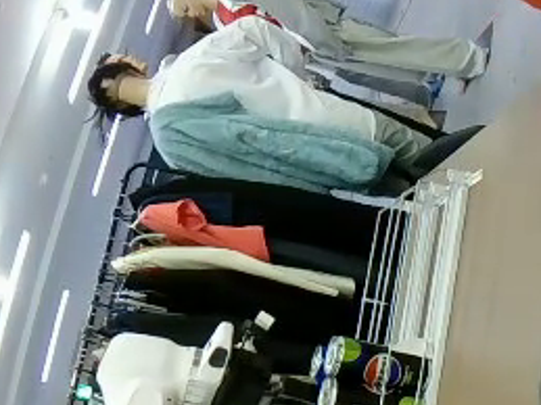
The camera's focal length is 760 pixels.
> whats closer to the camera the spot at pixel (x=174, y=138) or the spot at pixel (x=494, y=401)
The spot at pixel (x=494, y=401) sits closer.
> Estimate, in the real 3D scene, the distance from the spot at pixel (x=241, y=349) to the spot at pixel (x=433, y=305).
Best guess: 10.8 in.
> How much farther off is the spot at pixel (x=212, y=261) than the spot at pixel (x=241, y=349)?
It's 36.4 in deeper.
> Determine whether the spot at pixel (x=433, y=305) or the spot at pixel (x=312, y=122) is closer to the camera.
Closer: the spot at pixel (x=433, y=305)
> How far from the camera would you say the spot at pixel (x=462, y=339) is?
The spot at pixel (x=462, y=339) sits about 36.2 in away.
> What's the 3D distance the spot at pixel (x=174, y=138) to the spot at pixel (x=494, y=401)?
Looks like 68.2 in.
